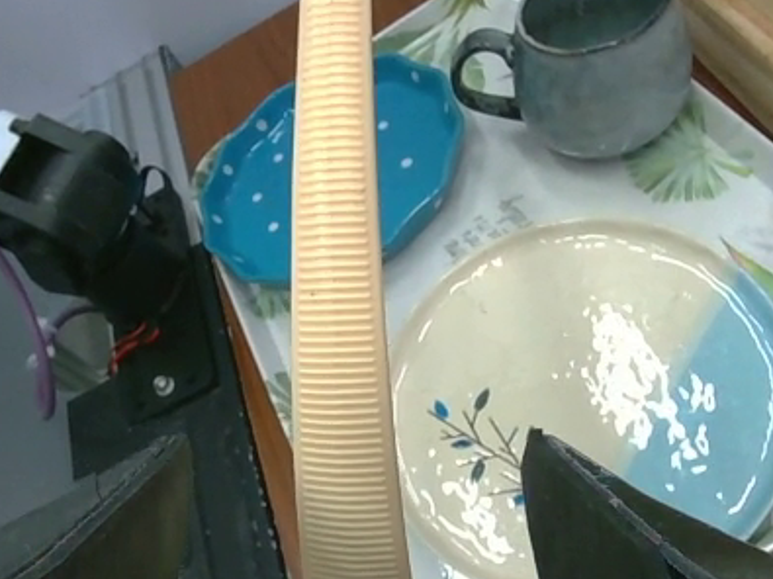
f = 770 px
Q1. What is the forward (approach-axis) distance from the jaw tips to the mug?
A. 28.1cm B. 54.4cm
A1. A.

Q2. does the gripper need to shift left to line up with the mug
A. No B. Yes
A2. A.

